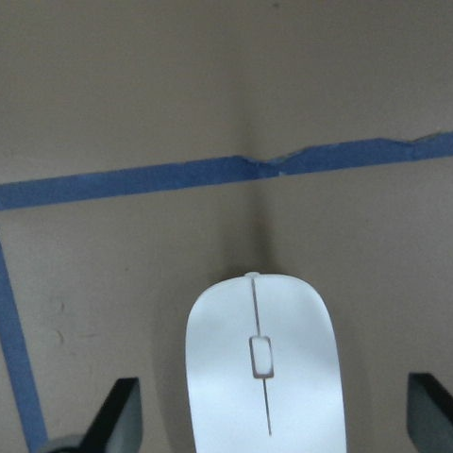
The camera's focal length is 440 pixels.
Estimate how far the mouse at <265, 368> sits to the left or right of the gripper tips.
0.2 cm to the left

